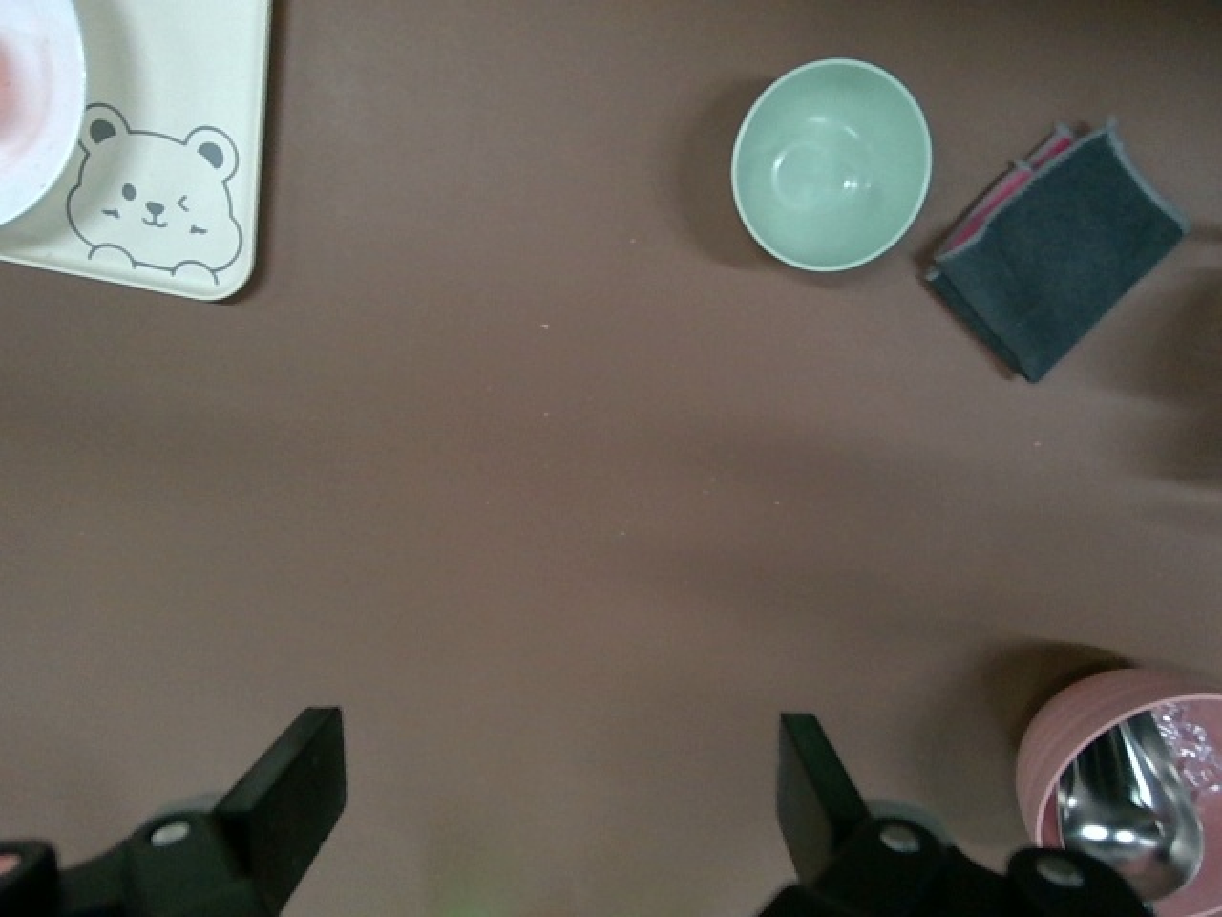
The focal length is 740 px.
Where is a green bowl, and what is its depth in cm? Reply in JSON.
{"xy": [833, 151], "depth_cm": 47.9}
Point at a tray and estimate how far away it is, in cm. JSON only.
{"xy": [149, 209], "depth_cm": 49.6}
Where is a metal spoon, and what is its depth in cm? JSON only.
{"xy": [1127, 810], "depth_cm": 55.1}
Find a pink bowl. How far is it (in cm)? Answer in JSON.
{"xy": [1096, 702], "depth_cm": 52.7}
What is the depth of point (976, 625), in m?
0.588
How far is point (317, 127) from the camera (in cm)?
48.5
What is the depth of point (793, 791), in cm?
13.3
